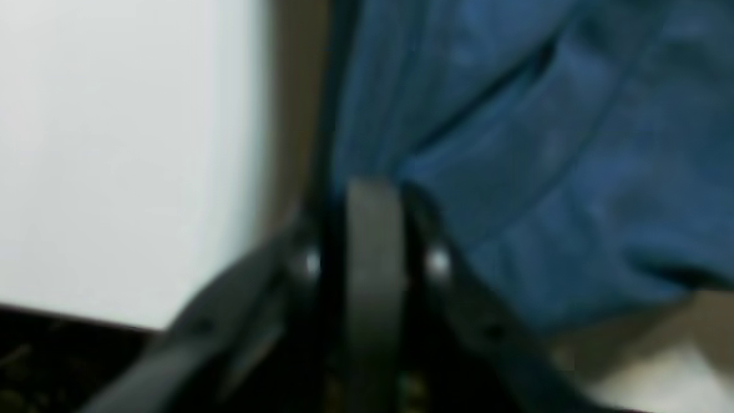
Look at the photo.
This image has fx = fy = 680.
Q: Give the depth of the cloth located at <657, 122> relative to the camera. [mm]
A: 171
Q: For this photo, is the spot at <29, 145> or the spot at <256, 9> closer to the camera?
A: spot at <29, 145>
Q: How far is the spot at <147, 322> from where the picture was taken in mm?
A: 131
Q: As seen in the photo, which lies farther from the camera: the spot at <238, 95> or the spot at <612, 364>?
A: spot at <612, 364>
